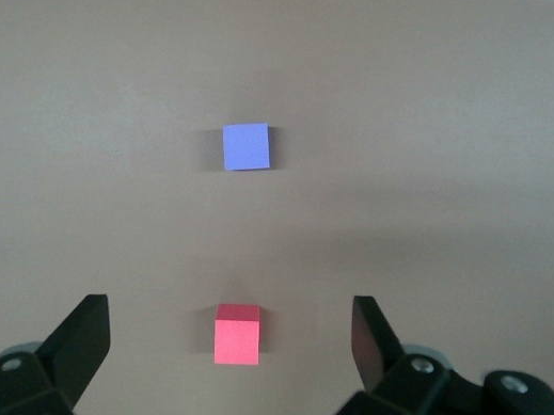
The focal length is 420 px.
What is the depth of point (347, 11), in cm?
61.3
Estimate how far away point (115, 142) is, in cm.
61.4
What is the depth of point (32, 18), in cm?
60.7
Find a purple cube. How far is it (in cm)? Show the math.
Position in the image: (247, 140)
Opposite edges: (245, 124), (247, 169)
Size in pixels = sqrt((247 - 245)^2 + (169 - 124)^2) = 45 px
Real size ≈ 6.0 cm
Distance from the camera = focal length * real size / size in pixels = 420 * 6.0 / 45 = 56.0 cm
